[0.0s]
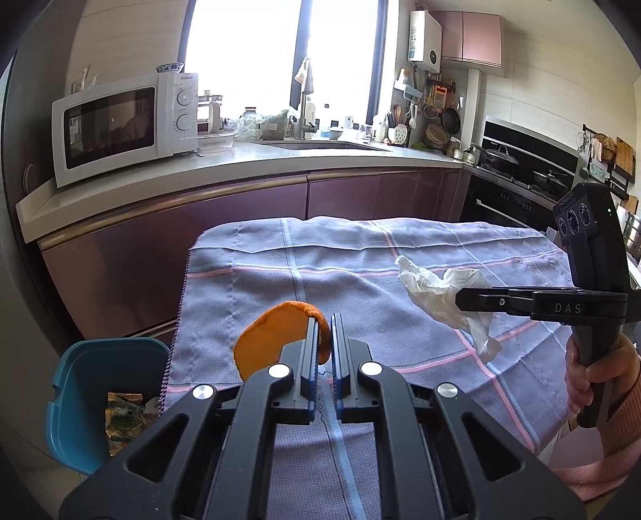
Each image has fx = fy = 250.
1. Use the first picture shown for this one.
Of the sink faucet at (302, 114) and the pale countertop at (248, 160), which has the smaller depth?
the pale countertop
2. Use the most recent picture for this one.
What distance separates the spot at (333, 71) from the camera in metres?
roughly 1.260 m
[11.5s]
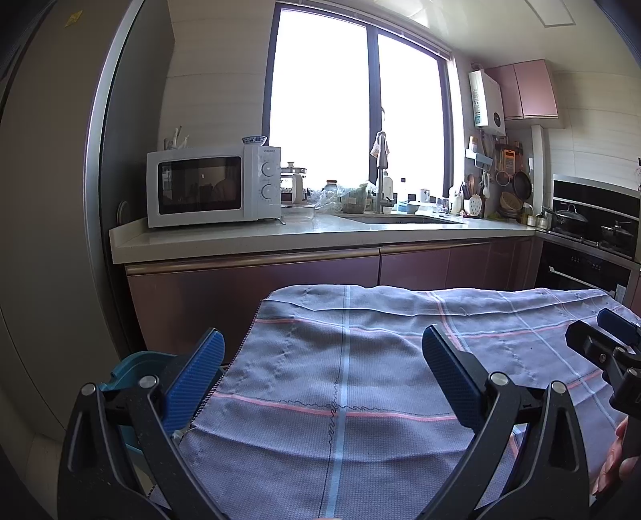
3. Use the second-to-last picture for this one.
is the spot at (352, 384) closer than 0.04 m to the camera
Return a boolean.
false
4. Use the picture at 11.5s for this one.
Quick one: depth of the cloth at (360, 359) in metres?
roughly 0.275 m
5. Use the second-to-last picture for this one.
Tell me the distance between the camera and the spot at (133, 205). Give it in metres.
roughly 0.380 m
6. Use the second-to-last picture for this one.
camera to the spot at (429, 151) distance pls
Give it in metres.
roughly 1.811 m
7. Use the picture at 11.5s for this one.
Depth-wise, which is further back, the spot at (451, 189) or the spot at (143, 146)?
the spot at (451, 189)
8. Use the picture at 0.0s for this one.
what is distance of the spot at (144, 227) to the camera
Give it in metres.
roughly 0.412 m
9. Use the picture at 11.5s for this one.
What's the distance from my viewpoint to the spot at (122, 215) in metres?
roughly 0.513 m
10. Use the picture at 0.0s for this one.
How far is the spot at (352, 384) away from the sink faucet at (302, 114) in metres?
roughly 1.238 m
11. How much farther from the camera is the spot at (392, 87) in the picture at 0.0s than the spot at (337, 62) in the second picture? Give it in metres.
0.275 m
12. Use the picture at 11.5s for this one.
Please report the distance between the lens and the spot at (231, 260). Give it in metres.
roughly 0.573 m
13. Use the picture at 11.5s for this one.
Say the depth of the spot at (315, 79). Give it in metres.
roughly 1.156 m
